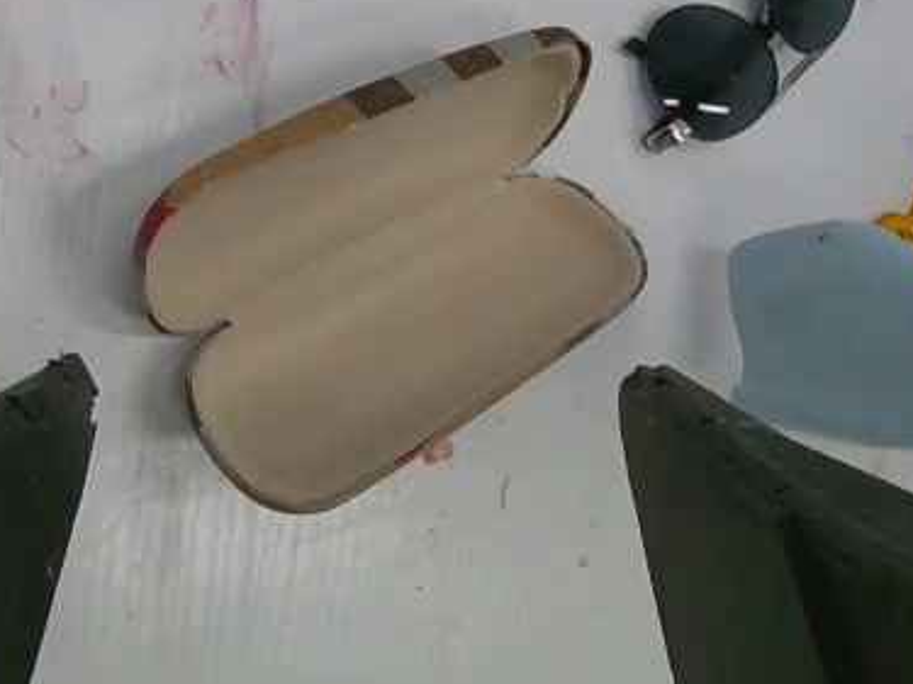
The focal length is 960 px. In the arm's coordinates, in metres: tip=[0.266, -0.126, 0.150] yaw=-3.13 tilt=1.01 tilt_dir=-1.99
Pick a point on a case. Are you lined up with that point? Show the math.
Case: at (371, 261)
Spot straight below the gripper: (103, 338)
Error right in the picture ≈ 0.085 m
Error up in the picture ≈ 0.022 m
Picture right, in the arm's axes = (cos(yaw), sin(yaw)) = (cos(-3.13), sin(-3.13)) = (-1.000, -0.012)
Picture up, in the arm's axes = (-sin(yaw), cos(yaw)) = (0.012, -1.000)
Move = error right × picture right + error up × picture up = 0.085 × (-1.000, -0.012) + 0.022 × (0.012, -1.000) = (-0.085, -0.023) m
Target = tip + move = (0.266, -0.126) + (-0.085, -0.023) = (0.181, -0.149) m
Length of the move = √((-0.085)² + (-0.023)²) = 0.088 m
Lined up (within 0.02 m)? 0.088 ≥ 0.02, so no
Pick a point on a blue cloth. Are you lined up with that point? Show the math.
Blue cloth: at (867, 346)
Spot straight below the gripper: (103, 338)
Error right in the picture ≈ 0.214 m
Error up in the picture ≈ -0.005 m
Picture right, in the arm's axes = (cos(yaw), sin(yaw)) = (cos(-3.13), sin(-3.13)) = (-1.000, -0.012)
Picture up, in the arm's axes = (-sin(yaw), cos(yaw)) = (0.012, -1.000)
Move = error right × picture right + error up × picture up = 0.214 × (-1.000, -0.012) + (-0.005) × (0.012, -1.000) = (-0.214, 0.002) m
Target = tip + move = (0.266, -0.126) + (-0.214, 0.002) = (0.052, -0.124) m
Length of the move = √((-0.214)² + 0.002²) = 0.214 m
Lined up (within 0.02 m)? 0.214 ≥ 0.02, so no
